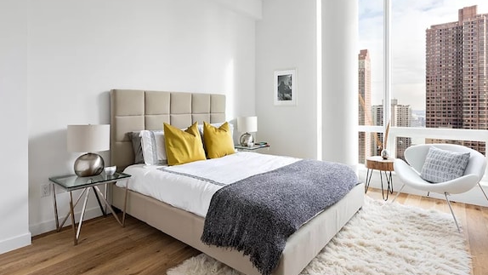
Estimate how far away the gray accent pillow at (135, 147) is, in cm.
301.2
